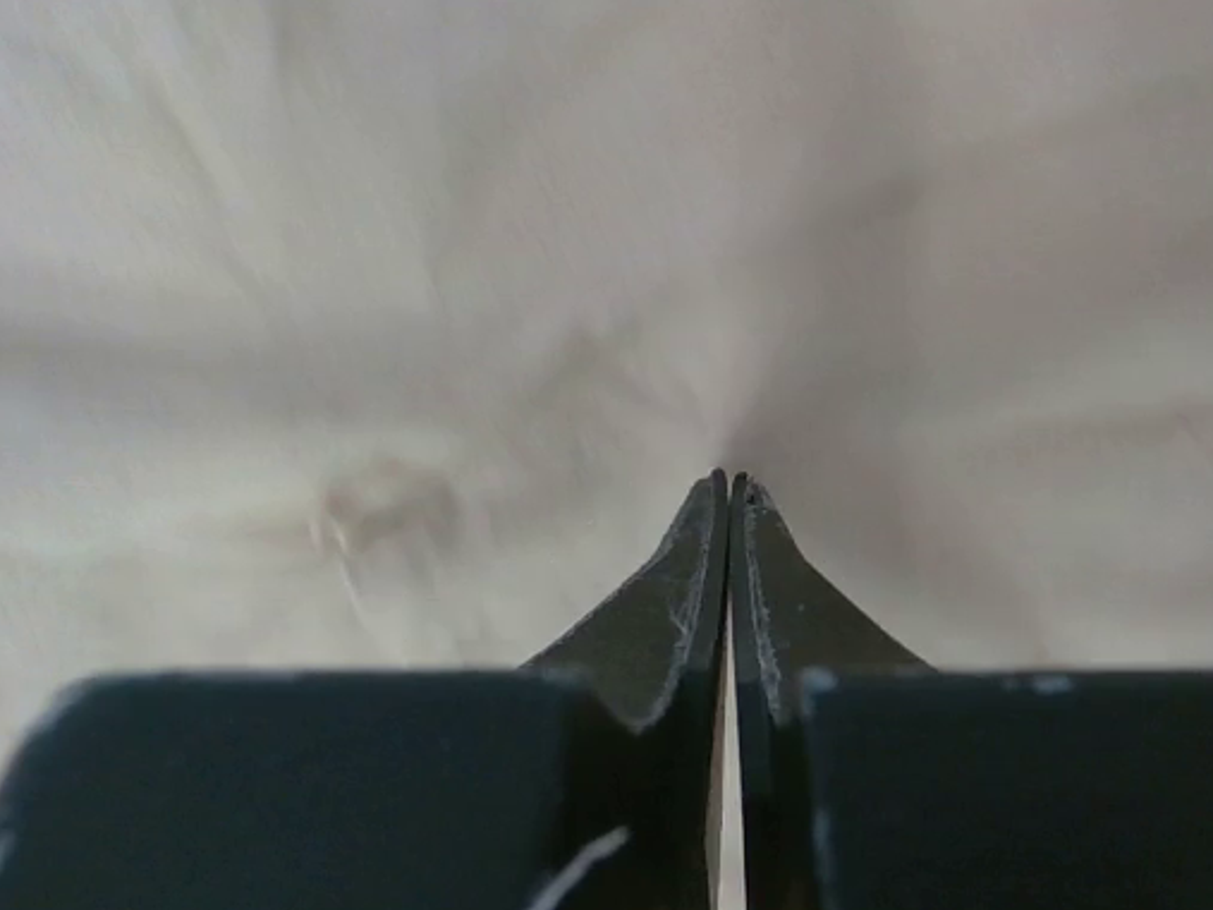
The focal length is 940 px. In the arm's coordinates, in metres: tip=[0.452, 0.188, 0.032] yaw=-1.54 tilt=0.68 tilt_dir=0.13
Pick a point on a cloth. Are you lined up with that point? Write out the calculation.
Cloth: pixel (1003, 173)
Going straight down, the gripper lands at: (738, 471)
Offset right in the image ≈ 0.044 m
Offset up in the image ≈ 0.052 m
Image right, in the arm's axes = (cos(yaw), sin(yaw)) = (cos(-1.54), sin(-1.54)) = (0.031, -1.000)
Image up, in the arm's axes = (-sin(yaw), cos(yaw)) = (1.000, 0.031)
Move = offset right * image right + offset up * image up = 0.044 * (0.031, -1.000) + 0.052 * (1.000, 0.031) = (0.053, -0.042) m
New position = tip + move = (0.452, 0.188) + (0.053, -0.042) = (0.505, 0.146) m
Length of the move = sqrt(0.053^2 + (-0.042)^2) = 0.068 m
Lined up (within 0.02 m)? 0.068 >= 0.02, so no
